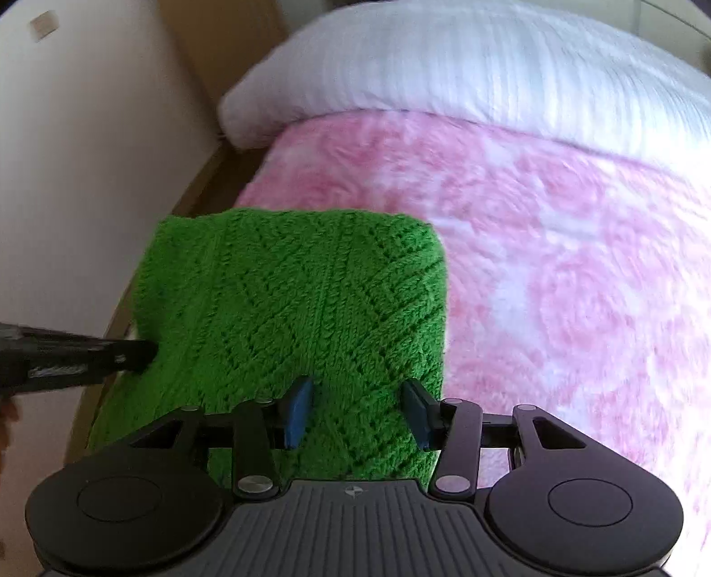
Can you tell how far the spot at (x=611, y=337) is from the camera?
about 22.1 cm
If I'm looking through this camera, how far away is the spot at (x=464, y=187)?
about 33.6 cm
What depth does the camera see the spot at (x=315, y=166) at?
about 39.5 cm
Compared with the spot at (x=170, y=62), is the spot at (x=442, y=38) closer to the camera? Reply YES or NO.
YES
